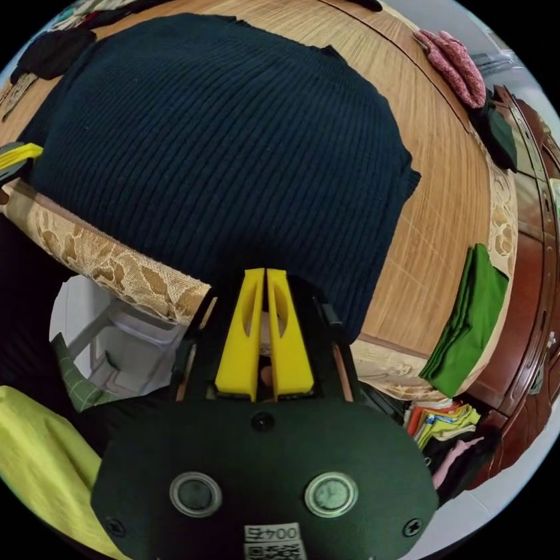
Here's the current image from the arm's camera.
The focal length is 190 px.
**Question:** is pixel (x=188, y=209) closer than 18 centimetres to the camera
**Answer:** Yes.

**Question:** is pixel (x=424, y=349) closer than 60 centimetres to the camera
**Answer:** Yes.

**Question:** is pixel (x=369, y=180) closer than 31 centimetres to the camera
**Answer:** Yes.

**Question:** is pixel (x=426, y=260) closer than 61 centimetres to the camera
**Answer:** Yes.

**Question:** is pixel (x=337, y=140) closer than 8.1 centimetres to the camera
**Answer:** No.

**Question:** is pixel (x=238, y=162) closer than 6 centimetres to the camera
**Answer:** No.

